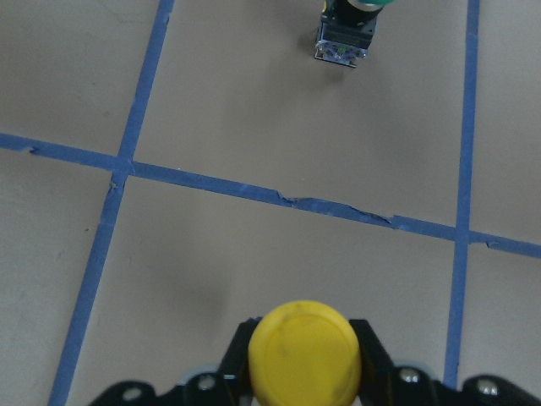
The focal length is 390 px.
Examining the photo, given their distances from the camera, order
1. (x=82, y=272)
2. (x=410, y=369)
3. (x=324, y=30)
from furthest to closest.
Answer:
(x=324, y=30) > (x=82, y=272) > (x=410, y=369)

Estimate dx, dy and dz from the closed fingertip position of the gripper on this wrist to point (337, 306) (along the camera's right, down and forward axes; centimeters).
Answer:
(3.1, 1.0, 9.8)

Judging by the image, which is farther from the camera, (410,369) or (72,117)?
(72,117)

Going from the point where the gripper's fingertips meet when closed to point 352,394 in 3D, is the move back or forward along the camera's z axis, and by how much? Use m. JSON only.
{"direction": "back", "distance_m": 0.033}

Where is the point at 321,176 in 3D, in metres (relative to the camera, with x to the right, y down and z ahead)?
(0.034, -0.019, 0.273)

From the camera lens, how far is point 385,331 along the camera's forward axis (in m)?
0.26

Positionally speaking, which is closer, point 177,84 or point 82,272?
point 82,272

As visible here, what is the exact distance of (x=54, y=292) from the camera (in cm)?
24.0

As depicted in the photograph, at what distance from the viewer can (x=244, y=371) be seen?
0.408 feet

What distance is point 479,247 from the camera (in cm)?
27.7

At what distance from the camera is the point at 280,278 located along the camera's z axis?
25.7cm

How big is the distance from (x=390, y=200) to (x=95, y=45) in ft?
0.76

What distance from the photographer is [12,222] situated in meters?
0.24

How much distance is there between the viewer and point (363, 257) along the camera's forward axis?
0.27 meters

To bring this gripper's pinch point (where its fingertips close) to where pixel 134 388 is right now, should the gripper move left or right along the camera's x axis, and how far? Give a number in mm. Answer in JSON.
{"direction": "left", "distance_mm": 49}

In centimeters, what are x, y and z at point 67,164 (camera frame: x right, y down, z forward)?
(-13.3, -2.5, 25.5)

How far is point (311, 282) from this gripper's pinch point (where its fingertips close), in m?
0.10

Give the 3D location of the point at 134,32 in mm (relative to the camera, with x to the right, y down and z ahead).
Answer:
(-97, -120, 277)

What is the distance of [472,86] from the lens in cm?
30.0

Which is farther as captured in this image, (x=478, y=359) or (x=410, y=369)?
(x=478, y=359)

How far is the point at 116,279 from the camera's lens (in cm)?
24.6

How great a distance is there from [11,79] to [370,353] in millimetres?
279

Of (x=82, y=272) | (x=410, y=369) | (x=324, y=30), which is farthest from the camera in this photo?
(x=324, y=30)

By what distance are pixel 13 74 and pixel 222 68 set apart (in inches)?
5.51

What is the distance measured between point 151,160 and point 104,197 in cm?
3.8

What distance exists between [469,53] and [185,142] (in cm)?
22.9

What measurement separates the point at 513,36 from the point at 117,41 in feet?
1.00
